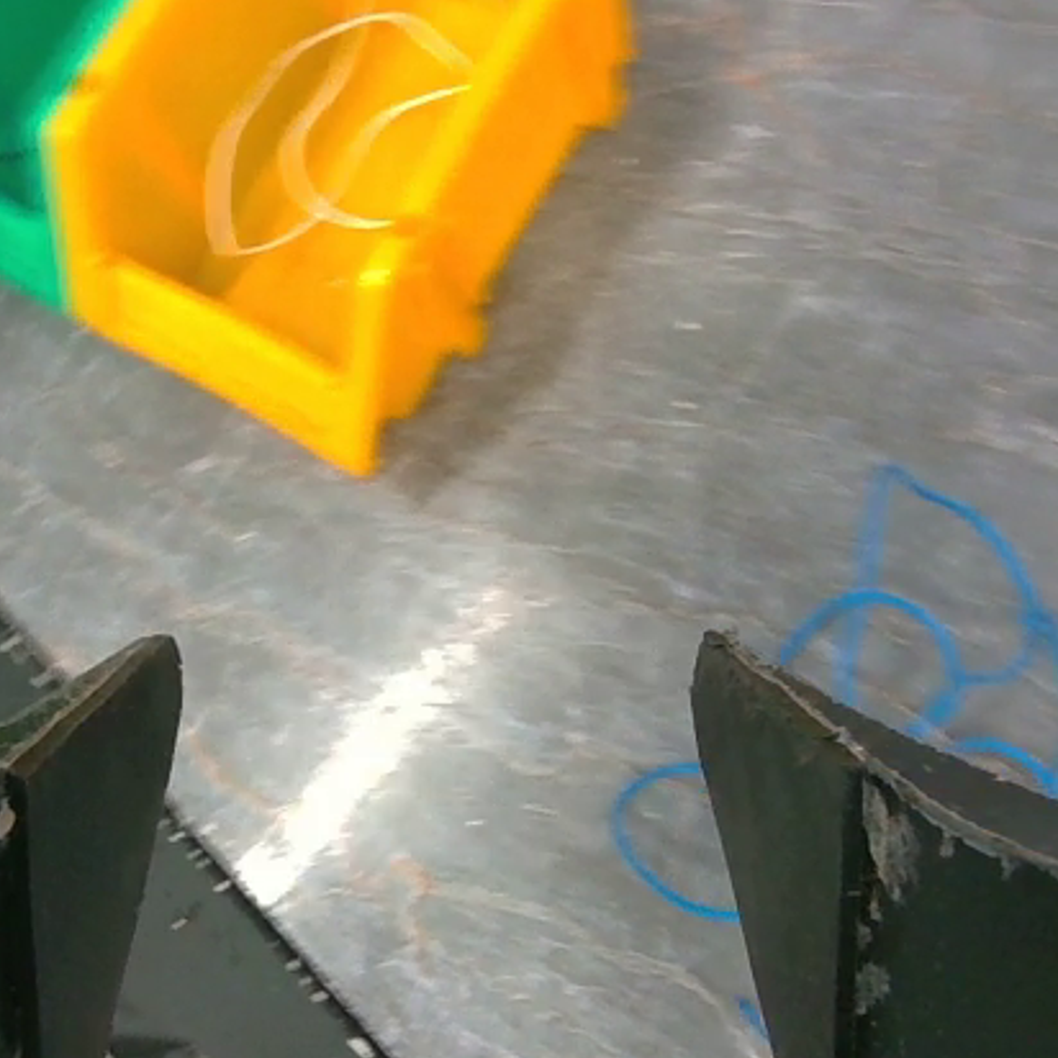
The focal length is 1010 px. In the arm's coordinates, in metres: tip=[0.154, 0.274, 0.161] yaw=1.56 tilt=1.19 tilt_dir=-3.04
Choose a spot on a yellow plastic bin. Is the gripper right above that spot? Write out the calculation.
Yellow plastic bin: pixel (386, 80)
Going straight down, the gripper lands at: (580, 749)
Offset right in the picture ≈ -0.052 m
Offset up in the picture ≈ 0.230 m
Picture right, in the arm's axes = (cos(yaw), sin(yaw)) = (cos(1.56), sin(1.56)) = (0.011, 1.000)
Picture up, in the arm's axes = (-sin(yaw), cos(yaw)) = (-1.000, 0.011)
Move = offset right · picture right + offset up · picture up = -0.052 · (0.011, 1.000) + 0.230 · (-1.000, 0.011) = (-0.231, -0.049) m
Goal = tip + move = (0.154, 0.274) + (-0.231, -0.049) = (-0.077, 0.225) m
Length of the move = √((-0.231)² + (-0.049)²) = 0.236 m
Lined up (within 0.02 m)? 0.236 ≥ 0.02, so no
